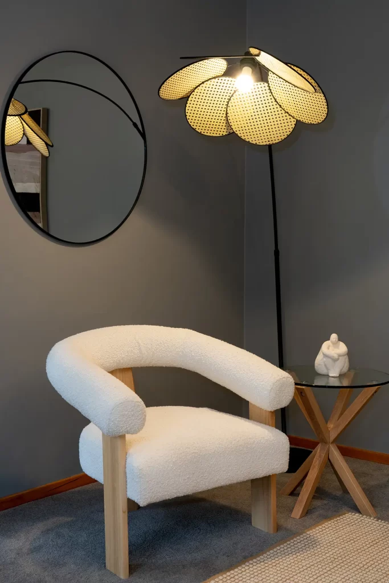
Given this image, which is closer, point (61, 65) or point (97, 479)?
point (97, 479)

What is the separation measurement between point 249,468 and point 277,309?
3.69 feet

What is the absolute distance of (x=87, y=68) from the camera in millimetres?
2697

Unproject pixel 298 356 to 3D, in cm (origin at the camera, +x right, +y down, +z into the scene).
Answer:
(56, 35, 340)

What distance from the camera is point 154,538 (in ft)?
7.45

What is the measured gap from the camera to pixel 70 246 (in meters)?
2.71

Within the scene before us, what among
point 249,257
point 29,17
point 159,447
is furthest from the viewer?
point 249,257

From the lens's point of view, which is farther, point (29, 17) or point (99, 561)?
point (29, 17)

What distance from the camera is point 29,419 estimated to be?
8.50 feet

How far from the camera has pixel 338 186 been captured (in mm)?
3199

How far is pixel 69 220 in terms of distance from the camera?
2670 millimetres

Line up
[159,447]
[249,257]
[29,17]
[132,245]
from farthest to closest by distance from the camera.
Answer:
[249,257]
[132,245]
[29,17]
[159,447]

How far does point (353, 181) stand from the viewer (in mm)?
3139

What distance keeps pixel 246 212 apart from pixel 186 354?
1369 millimetres

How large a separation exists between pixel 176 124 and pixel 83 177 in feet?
2.27

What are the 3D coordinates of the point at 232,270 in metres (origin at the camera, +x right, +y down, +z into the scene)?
(0.21, -0.12, 3.51)

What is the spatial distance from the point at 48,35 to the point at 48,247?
0.86 m

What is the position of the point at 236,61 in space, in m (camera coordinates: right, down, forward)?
(0.22, -1.22, 3.33)

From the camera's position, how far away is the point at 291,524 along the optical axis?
238cm

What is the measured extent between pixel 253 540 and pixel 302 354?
132 cm

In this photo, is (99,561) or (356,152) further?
(356,152)

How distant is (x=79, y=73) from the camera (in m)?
2.66

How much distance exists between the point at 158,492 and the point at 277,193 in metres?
2.00
